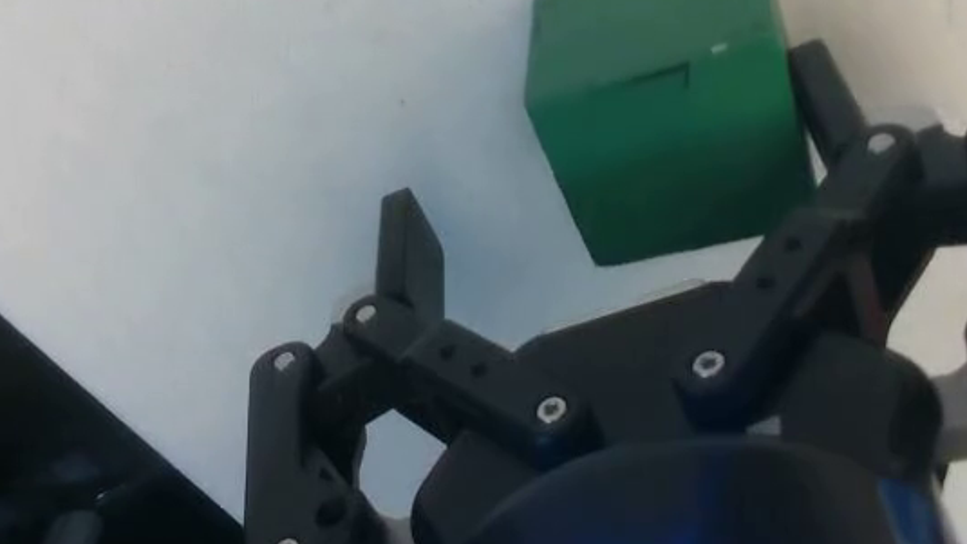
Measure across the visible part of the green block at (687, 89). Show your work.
True span ~ 5.0 cm
Endpoints: (536, 128), (786, 65)
Span in pixels = sqrt((786 - 536)**2 + (128 - 65)**2) = 258 px
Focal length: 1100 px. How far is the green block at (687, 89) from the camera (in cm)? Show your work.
Depth = focal length * true span / span in pixels = 1100 * 5.0 / 258 = 21.3 cm
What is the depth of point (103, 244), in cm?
33.9
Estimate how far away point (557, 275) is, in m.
0.320
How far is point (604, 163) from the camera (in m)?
0.229
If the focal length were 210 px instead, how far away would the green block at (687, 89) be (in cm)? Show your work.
Depth = focal length * true span / span in pixels = 210 * 5.0 / 258 = 4.1 cm
